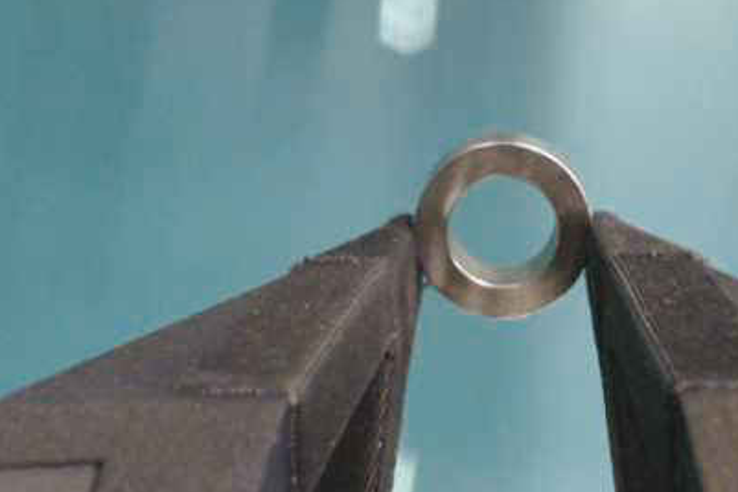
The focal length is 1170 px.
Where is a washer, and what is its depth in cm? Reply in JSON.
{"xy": [501, 295], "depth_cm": 16.0}
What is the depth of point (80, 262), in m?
0.23
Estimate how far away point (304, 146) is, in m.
0.24
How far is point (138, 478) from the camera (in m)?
0.07
